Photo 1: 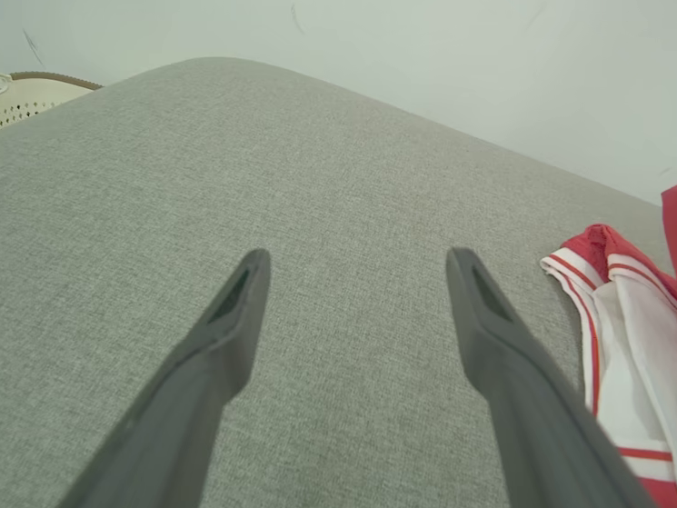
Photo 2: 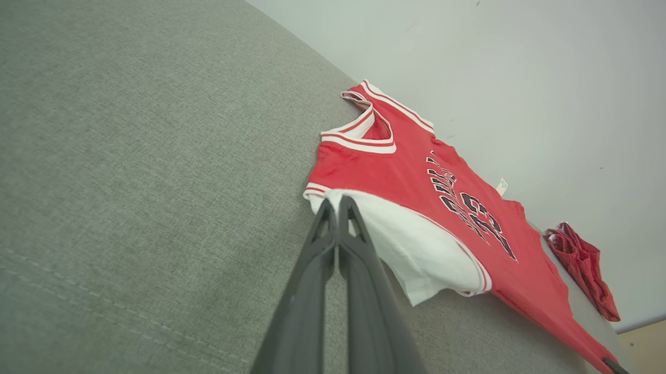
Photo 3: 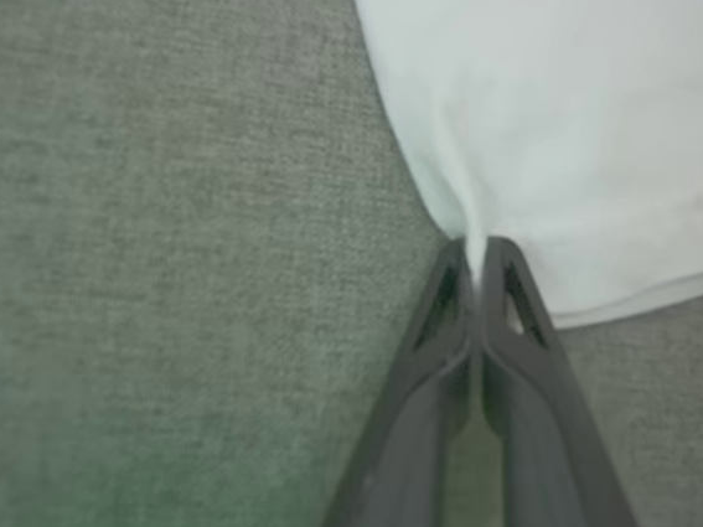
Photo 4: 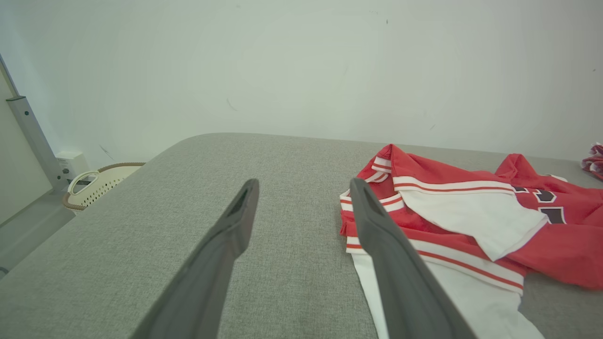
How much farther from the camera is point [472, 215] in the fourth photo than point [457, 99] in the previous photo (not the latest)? 13.2cm
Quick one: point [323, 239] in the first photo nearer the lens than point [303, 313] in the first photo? no
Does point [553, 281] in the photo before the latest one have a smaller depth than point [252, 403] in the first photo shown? yes
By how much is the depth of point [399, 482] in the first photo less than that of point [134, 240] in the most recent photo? 6.0cm
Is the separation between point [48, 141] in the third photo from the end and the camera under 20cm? yes
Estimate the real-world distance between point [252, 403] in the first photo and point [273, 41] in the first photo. 56.7cm
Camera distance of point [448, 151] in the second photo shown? 41.3cm
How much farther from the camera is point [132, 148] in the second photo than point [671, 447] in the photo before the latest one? 5.4cm
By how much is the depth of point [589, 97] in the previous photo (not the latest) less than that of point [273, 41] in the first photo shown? 50.9cm
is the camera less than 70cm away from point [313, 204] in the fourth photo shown yes
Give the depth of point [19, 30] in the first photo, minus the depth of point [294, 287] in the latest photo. 50.2cm
